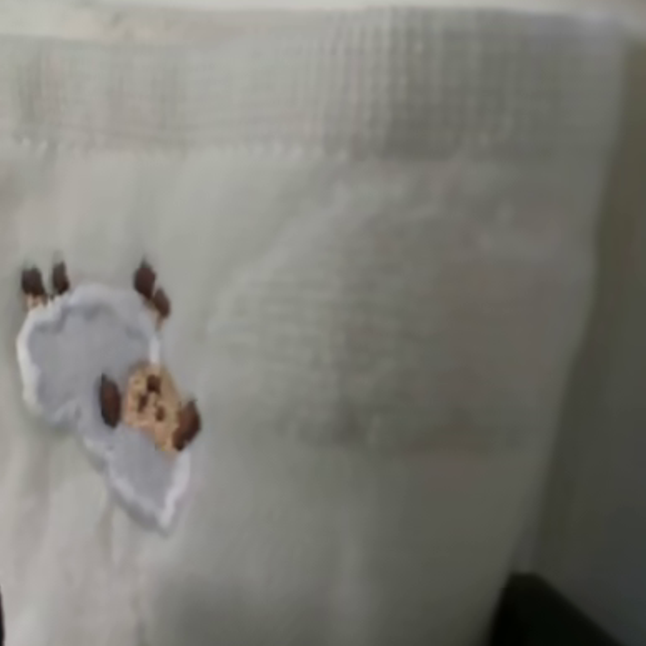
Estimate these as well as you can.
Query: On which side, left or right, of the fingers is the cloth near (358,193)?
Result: Right.
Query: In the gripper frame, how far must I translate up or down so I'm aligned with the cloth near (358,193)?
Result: 4.9 centimeters up.
